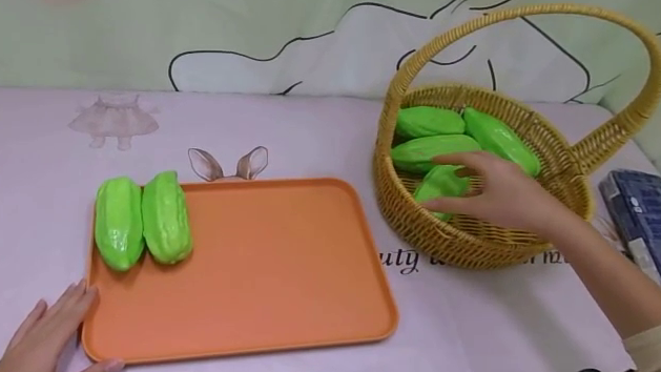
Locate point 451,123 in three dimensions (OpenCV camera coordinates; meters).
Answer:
(0.151, -0.088, 0.662)

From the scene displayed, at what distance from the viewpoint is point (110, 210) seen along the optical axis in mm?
484

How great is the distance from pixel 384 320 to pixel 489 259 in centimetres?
12.9

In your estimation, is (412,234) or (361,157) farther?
(361,157)

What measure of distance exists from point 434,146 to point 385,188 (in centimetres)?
10.0

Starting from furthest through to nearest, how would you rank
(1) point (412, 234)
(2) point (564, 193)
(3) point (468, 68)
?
(3) point (468, 68)
(2) point (564, 193)
(1) point (412, 234)

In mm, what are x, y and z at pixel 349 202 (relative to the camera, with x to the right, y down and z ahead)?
(21, 21, 602)

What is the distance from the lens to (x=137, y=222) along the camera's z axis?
0.49 m

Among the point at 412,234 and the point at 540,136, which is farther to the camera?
the point at 540,136

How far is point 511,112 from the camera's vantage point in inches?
27.09

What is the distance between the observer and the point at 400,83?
0.50 m

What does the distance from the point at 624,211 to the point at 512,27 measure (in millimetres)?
292

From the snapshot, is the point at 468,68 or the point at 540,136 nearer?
the point at 540,136

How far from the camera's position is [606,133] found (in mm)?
591

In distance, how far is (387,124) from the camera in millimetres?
545

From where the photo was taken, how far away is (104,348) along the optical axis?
0.44m

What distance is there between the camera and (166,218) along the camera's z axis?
49.2 centimetres

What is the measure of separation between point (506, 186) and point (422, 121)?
189mm

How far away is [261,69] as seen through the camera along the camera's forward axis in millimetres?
673

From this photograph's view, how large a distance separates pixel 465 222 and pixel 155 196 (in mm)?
354

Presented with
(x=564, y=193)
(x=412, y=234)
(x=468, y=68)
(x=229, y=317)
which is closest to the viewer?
(x=229, y=317)

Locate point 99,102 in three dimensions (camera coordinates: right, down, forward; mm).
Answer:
(-313, -125, 642)

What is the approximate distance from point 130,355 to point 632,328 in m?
0.40
